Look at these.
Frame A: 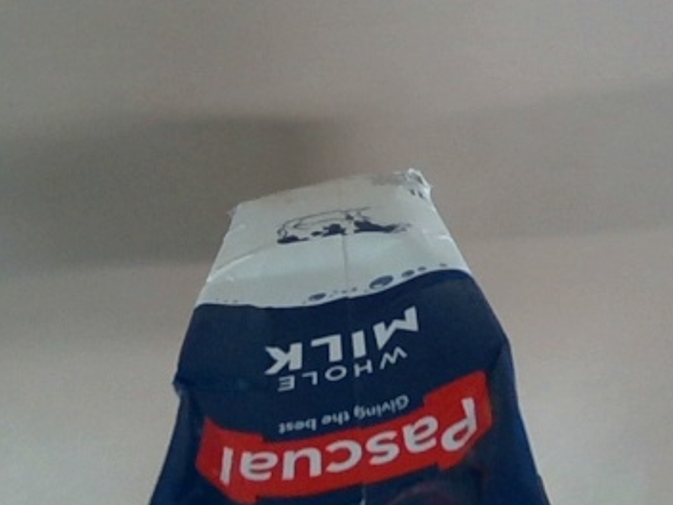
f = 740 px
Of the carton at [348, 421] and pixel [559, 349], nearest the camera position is the carton at [348, 421].
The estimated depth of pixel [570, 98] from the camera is 37 centimeters.
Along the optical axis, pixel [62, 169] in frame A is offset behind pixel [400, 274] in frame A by 23 centimeters.
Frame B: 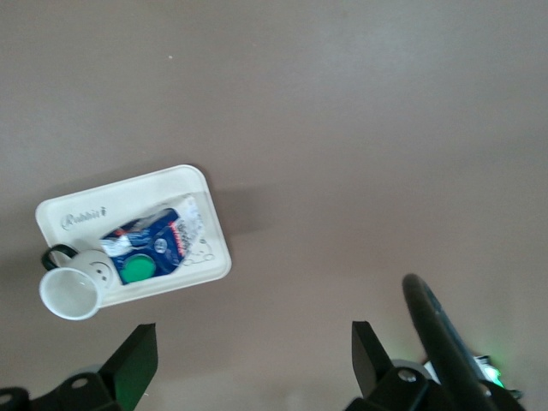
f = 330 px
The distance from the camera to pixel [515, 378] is 72 centimeters.
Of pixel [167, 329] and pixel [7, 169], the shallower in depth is pixel [7, 169].
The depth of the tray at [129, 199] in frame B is 58 centimeters.
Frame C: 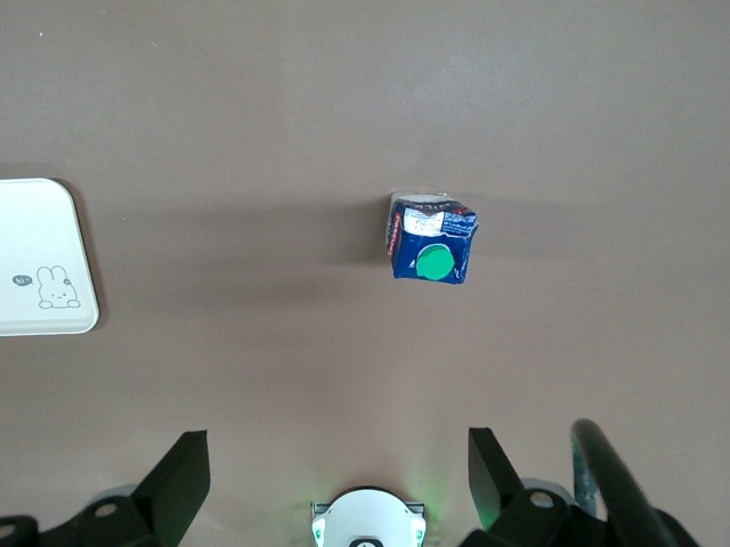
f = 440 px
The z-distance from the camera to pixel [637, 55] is 52 centimeters.
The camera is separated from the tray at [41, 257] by 60 centimeters.
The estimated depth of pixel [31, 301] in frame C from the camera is 62 centimeters.
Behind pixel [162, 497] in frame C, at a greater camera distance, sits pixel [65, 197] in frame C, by 46 centimeters.
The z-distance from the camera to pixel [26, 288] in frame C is 62 centimeters.
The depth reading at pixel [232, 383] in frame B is 70 centimeters.
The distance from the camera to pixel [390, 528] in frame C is 67 centimeters.
